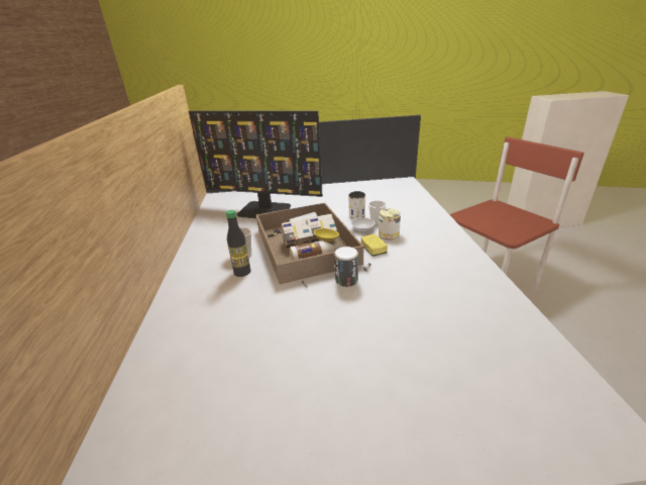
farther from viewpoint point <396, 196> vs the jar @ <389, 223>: point <396, 196>
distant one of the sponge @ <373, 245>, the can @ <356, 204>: can
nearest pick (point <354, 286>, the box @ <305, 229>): point <354, 286>
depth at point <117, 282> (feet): 3
